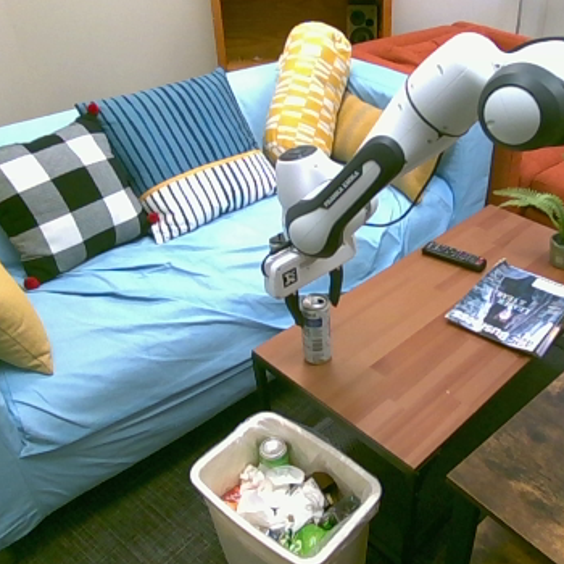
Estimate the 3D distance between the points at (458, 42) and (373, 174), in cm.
20.8
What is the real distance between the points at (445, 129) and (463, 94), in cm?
6.3
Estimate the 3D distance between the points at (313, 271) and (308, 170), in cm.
21.4
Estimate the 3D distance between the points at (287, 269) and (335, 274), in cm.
12.9
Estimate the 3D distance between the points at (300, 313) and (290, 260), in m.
0.13
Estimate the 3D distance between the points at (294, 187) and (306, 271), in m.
0.18
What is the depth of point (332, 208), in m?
0.96
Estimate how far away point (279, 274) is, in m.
1.14
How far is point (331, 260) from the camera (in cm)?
121.3
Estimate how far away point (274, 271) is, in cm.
112.6
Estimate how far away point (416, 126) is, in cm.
87.7
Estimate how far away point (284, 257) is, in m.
1.14
